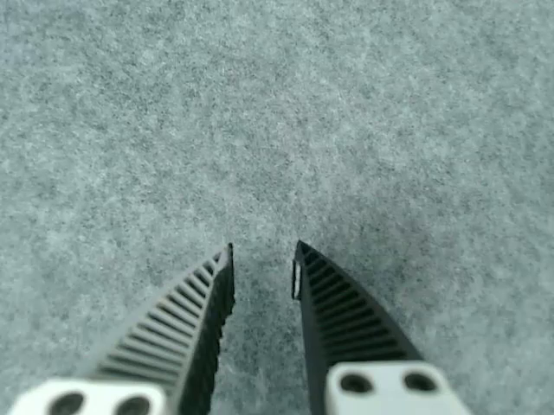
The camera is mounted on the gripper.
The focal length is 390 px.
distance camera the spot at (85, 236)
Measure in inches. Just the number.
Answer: 6.0
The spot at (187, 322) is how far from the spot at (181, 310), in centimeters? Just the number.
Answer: 0.3
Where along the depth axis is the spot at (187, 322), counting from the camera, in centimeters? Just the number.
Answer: 9.3
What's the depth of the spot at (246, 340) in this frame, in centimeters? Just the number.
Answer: 15.8
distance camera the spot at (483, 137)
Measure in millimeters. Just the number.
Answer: 170
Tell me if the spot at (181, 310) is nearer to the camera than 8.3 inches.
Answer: yes
